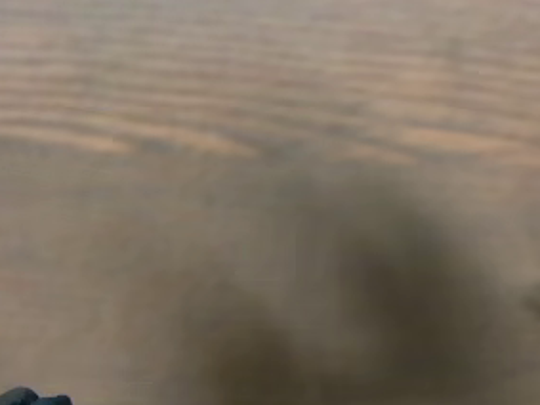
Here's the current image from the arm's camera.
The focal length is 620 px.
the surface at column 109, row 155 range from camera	0.311 m.
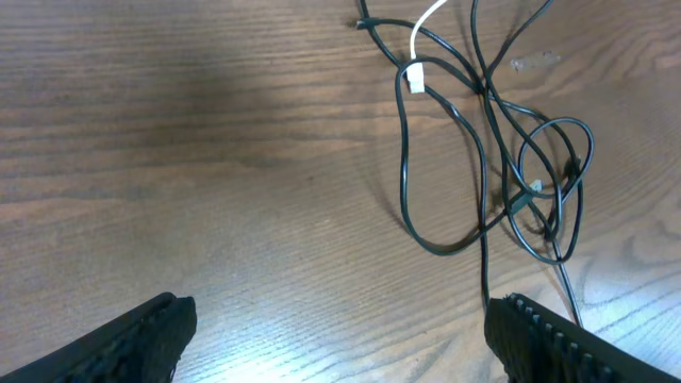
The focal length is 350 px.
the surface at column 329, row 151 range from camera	0.284 m.
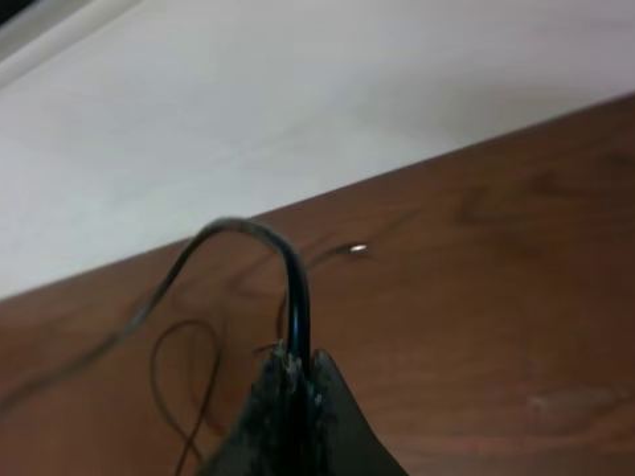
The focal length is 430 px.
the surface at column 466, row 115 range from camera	0.512 m.
